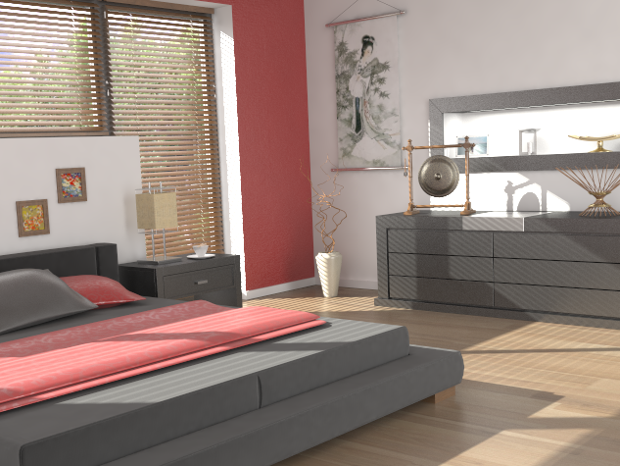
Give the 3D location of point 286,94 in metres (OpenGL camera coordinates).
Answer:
(-0.18, 1.05, -6.64)

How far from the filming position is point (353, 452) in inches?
118

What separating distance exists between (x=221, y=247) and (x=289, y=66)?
1.48m

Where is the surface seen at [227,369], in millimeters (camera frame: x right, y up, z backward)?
(-285, -471, -2981)

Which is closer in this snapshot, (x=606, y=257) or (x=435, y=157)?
(x=606, y=257)

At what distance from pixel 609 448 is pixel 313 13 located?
4550 millimetres

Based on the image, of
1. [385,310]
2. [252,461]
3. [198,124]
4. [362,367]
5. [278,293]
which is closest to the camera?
[252,461]

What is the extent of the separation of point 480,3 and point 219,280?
250 centimetres

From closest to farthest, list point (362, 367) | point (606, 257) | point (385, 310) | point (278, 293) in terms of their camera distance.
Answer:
point (362, 367) < point (606, 257) < point (385, 310) < point (278, 293)

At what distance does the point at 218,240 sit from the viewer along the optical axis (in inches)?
251

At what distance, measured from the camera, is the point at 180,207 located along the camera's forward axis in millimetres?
6078

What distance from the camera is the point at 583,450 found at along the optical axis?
2.97 metres

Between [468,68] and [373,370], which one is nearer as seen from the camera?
[373,370]

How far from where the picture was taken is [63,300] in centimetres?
404

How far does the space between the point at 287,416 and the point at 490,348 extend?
1961 millimetres

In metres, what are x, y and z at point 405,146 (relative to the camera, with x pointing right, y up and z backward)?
(0.68, 0.61, -6.30)

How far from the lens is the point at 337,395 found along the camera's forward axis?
3.05 meters

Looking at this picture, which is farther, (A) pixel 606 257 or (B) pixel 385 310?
(B) pixel 385 310

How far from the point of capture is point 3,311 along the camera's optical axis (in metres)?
3.78

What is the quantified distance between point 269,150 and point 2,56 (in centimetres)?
217

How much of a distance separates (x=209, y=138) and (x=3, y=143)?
6.04 ft

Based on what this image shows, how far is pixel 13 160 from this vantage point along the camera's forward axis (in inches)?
186

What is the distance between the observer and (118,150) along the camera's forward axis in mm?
5288
